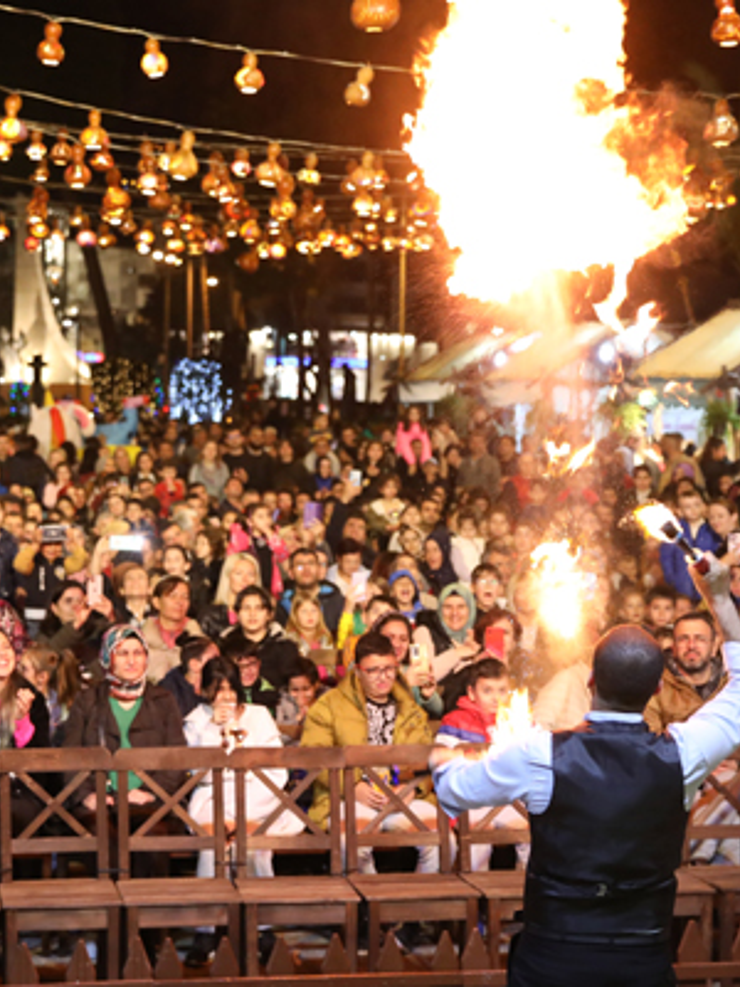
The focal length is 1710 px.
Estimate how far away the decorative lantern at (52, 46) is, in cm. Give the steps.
Edge pixels: (50, 19), (50, 67)
Real size ~ 38.6 cm
Apparent size = 67 - 19 = 48 px
Distance = focal length * real size / apparent size = 1710 * 38.6 / 48 = 1375.1 cm
